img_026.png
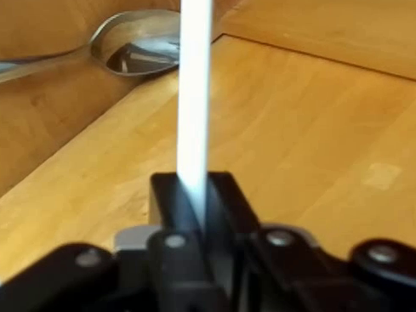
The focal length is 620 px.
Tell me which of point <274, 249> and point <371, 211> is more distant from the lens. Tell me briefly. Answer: Farther: point <371, 211>
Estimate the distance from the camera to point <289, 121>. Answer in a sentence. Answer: It's 315 mm away.
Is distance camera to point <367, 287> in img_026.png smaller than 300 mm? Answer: yes
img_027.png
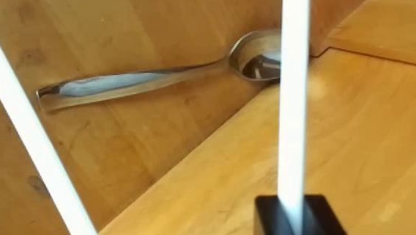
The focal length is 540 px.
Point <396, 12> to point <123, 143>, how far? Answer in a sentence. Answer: My estimate is 227 mm.
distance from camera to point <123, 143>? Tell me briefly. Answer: 370 mm or so.
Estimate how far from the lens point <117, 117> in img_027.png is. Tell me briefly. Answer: About 362 mm.
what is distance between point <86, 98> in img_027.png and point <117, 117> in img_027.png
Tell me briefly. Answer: Somewhere around 28 mm.
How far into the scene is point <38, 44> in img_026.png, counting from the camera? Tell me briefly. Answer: 328 mm.
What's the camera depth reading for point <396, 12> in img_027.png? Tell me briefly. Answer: 416 mm or so.
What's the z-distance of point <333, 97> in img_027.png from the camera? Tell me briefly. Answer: About 385 mm.
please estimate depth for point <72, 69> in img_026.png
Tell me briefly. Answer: 347 mm, roughly.
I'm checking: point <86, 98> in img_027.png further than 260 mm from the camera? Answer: yes
